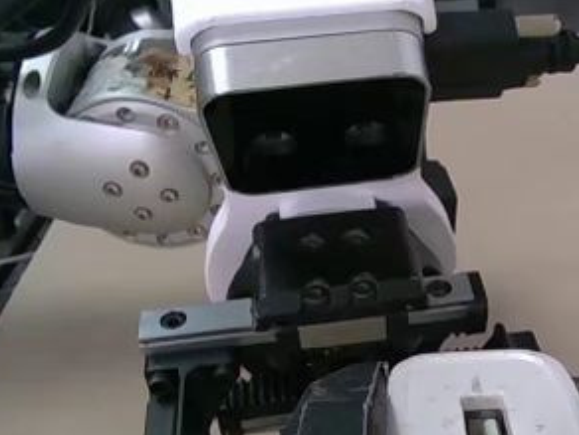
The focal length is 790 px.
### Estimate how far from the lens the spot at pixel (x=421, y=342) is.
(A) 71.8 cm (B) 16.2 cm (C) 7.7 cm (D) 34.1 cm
(B) 16.2 cm

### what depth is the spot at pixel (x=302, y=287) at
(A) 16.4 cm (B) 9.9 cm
(A) 16.4 cm

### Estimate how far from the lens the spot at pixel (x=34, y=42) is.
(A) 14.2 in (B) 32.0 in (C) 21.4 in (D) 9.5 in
(D) 9.5 in

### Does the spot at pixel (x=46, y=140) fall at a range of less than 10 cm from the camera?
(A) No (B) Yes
(A) No

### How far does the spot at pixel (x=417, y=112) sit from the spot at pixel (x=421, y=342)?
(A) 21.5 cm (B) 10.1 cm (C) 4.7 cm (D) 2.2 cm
(C) 4.7 cm

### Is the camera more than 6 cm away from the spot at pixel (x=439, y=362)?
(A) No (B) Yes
(B) Yes

